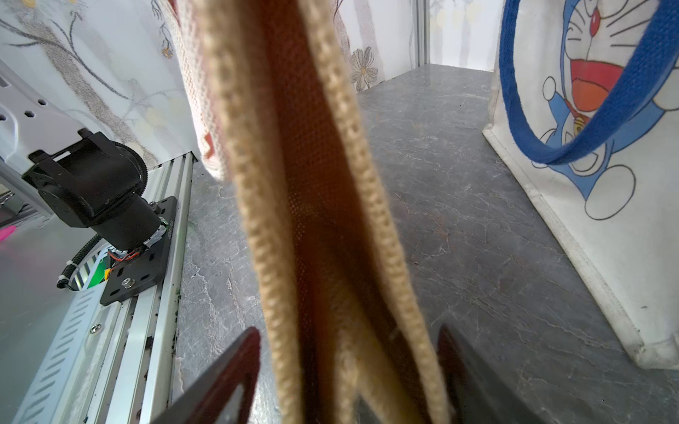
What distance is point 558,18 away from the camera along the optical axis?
208 millimetres

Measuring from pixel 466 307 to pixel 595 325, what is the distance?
84mm

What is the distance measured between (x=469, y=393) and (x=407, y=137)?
40.6cm

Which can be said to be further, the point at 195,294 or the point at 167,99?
the point at 167,99

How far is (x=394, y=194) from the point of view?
33.0 centimetres

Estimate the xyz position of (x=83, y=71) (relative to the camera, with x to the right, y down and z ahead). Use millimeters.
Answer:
(-532, -255, 485)

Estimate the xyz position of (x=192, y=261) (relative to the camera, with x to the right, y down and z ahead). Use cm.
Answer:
(-21.1, 7.2, 33.1)

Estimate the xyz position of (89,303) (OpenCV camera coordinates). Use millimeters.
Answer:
(-331, 118, 309)

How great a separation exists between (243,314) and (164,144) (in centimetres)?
55.9

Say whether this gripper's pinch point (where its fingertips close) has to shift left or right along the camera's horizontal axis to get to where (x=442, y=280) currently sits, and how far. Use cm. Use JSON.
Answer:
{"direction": "right", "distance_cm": 9.1}

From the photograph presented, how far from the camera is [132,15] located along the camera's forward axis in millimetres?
473

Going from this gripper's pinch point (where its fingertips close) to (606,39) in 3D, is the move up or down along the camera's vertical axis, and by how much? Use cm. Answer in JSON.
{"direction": "up", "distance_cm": 16.0}

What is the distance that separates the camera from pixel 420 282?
0.752 feet

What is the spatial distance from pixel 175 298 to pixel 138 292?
0.062 meters

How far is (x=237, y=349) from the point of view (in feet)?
0.263

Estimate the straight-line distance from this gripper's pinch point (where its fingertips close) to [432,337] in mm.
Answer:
129

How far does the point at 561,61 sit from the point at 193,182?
602 millimetres

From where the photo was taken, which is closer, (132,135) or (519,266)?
(519,266)

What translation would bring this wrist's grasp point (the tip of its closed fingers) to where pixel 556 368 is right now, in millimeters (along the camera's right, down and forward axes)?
(143, 53, 68)

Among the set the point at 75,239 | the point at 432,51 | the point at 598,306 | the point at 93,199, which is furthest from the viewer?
the point at 432,51

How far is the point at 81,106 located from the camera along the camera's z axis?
0.512m

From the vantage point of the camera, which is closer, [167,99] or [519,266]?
[519,266]

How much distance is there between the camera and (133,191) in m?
0.338

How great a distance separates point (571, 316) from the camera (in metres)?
0.182

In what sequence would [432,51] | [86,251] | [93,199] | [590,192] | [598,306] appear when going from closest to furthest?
[598,306] < [590,192] < [93,199] < [86,251] < [432,51]

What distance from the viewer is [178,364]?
23.0 cm

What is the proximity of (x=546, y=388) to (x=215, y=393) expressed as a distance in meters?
0.201
